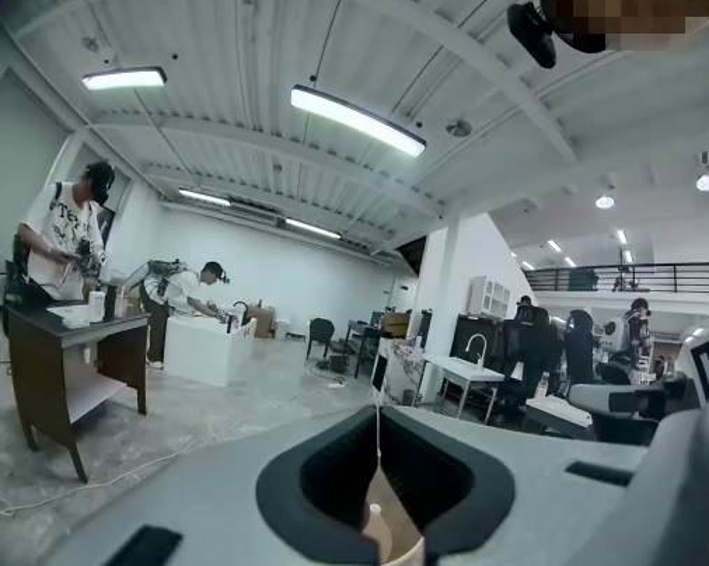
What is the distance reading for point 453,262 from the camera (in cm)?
238.9

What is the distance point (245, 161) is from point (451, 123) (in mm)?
2859

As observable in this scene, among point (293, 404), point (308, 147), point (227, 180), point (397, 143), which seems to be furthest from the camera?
point (227, 180)

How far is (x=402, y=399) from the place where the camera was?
7.184 ft

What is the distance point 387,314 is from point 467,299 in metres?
1.454

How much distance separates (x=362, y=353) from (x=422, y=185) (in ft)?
8.427

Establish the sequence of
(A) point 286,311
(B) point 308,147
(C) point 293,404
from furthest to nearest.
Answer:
(A) point 286,311, (B) point 308,147, (C) point 293,404

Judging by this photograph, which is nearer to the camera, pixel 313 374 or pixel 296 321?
pixel 313 374

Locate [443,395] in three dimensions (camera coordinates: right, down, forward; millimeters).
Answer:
(985, 1254, 2030)

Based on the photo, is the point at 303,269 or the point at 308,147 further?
the point at 303,269

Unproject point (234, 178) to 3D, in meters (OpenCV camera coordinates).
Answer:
(-2.097, -1.848, 3.332)

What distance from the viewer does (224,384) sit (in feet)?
5.880

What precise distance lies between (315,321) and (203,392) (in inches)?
80.81

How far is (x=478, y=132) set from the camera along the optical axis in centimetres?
153.3

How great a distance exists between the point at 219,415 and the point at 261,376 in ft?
3.297

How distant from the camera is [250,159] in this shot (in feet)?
9.012

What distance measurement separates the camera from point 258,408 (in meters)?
1.609

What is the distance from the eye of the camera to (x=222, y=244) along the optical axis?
430.3cm

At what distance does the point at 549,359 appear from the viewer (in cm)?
134.3

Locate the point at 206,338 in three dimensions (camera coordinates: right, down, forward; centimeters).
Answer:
(-142.4, 49.9, 177.9)

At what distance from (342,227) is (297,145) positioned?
196.1cm

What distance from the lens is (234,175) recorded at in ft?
10.615

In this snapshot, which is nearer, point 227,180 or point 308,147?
point 308,147
